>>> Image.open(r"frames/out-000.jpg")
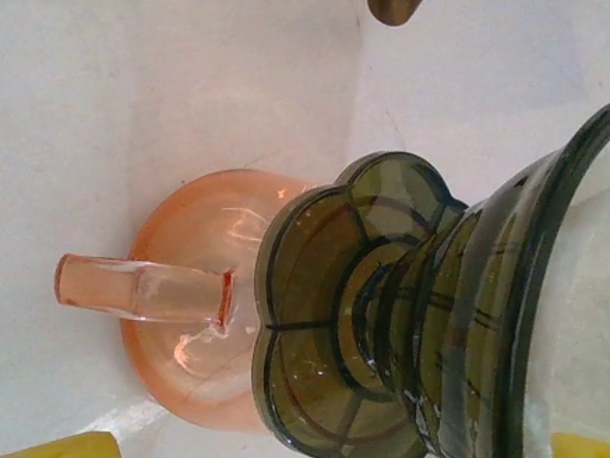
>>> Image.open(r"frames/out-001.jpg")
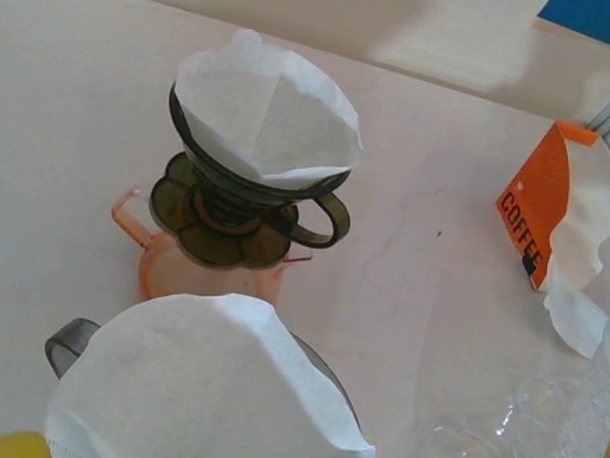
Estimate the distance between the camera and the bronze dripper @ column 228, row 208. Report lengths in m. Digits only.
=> 0.315
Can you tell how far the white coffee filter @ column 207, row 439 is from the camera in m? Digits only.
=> 0.209
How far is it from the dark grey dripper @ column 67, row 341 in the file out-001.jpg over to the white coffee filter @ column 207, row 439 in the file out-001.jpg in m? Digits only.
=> 0.065
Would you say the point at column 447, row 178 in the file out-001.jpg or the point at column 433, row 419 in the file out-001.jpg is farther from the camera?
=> point at column 447, row 178 in the file out-001.jpg
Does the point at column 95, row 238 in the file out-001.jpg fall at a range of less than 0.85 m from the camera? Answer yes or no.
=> yes
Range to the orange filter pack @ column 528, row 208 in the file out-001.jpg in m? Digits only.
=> 0.599
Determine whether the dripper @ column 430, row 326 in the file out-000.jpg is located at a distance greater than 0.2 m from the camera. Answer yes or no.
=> no
